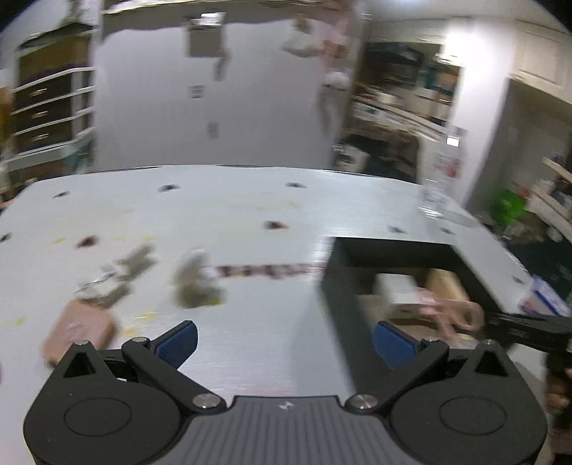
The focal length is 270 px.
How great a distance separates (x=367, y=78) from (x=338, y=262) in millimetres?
3485

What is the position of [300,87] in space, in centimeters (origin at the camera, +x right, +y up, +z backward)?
(6.2, 74.4, -97.1)

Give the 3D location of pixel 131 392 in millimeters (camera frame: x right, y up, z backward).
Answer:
(-41, -35, -57)

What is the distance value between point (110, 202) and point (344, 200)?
45.3cm

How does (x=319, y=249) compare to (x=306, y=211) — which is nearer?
(x=319, y=249)

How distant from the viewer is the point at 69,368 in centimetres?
6.3

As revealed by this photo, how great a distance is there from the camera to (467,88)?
128.2cm

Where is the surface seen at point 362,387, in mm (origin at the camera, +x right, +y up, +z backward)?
(65, -106, -201)

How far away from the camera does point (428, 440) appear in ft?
0.14

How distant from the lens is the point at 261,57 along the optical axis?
84.9cm

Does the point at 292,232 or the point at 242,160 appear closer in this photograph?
the point at 292,232

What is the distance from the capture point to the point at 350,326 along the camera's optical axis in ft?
0.75

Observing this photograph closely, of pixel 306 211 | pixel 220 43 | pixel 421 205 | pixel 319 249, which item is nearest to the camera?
pixel 319 249

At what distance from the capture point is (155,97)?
85.1 centimetres

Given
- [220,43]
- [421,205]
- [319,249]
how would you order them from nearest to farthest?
[319,249]
[421,205]
[220,43]

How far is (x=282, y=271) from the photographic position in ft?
1.10

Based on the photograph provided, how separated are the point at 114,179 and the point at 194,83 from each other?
675mm

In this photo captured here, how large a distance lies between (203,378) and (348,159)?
46.83 inches

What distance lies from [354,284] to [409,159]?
48.54 inches

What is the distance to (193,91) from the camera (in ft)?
2.90

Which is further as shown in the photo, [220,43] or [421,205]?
[220,43]

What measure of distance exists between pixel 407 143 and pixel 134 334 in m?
1.35

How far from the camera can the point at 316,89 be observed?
98.7 centimetres
